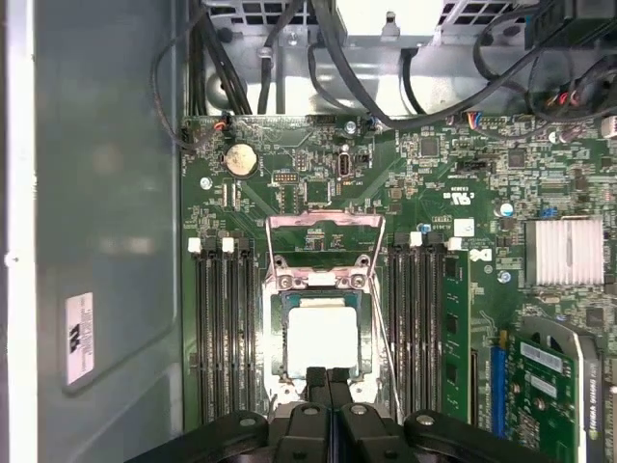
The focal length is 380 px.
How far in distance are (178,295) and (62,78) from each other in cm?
15.1

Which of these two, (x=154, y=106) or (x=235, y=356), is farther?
(x=235, y=356)

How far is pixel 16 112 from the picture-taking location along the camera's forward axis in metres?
0.10

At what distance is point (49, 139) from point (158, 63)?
112 mm

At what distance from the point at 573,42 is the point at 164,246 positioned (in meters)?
0.25

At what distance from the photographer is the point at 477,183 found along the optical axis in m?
0.25

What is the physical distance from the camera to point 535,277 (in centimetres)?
24.1

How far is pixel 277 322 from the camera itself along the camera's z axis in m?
0.25

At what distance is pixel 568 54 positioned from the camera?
241mm

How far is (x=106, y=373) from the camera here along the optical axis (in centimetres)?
15.8

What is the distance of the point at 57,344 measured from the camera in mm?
126

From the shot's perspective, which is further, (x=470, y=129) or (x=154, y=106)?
(x=470, y=129)

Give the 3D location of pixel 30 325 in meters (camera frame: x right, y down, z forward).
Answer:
(-0.073, 0.024, 0.101)

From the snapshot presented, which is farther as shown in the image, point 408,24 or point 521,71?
point 521,71

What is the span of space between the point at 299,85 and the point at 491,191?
0.15 m

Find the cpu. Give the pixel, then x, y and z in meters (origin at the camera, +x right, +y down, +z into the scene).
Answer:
(317,340), at (0.007, 0.065, 0.241)

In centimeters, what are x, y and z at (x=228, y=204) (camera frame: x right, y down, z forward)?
(-5.1, -2.1, 24.9)

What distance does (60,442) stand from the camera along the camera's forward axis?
12.7cm
